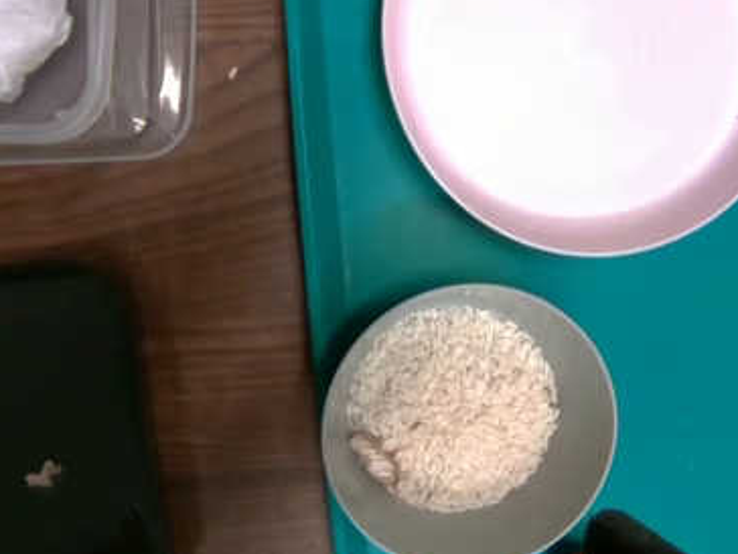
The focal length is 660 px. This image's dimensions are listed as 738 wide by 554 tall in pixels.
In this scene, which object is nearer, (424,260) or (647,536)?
(647,536)

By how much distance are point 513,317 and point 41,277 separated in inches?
8.19

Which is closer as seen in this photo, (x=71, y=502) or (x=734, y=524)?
(x=71, y=502)

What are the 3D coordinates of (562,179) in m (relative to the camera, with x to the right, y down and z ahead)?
(0.087, -0.044, 0.299)

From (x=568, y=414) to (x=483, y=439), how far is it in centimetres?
4.0

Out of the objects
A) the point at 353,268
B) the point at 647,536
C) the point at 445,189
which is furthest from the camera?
the point at 353,268

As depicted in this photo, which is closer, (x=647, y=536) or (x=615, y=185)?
(x=647, y=536)

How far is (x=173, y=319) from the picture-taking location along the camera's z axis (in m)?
0.296

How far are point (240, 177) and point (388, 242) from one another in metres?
0.071

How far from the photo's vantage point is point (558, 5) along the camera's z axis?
11.51 inches

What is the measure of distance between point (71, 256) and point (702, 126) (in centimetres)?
28.9

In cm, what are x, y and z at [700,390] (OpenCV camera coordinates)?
(16.2, 5.6, 31.8)

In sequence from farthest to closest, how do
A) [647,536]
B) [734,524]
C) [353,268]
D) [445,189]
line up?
1. [734,524]
2. [353,268]
3. [445,189]
4. [647,536]

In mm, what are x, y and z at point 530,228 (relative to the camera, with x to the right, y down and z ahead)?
(71, -21, 291)

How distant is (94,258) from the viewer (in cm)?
29.0

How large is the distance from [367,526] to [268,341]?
3.62 inches

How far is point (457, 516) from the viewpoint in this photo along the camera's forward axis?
297 mm

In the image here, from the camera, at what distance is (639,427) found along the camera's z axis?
0.318 meters

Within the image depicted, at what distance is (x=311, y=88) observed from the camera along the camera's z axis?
283 mm

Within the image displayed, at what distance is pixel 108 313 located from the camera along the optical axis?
288mm

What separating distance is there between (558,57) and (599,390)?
0.146 meters

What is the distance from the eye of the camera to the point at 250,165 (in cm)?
29.2

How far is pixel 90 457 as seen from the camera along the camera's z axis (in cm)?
29.3
